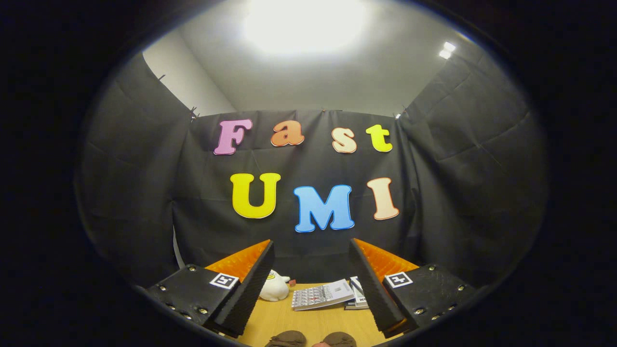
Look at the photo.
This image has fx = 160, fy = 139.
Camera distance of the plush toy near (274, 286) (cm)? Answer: 48 centimeters
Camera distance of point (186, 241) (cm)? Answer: 73 centimeters
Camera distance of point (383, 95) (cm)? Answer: 205 centimeters
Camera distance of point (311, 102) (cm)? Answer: 239 centimeters
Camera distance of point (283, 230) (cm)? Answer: 87 centimeters
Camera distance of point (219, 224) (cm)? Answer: 83 centimeters
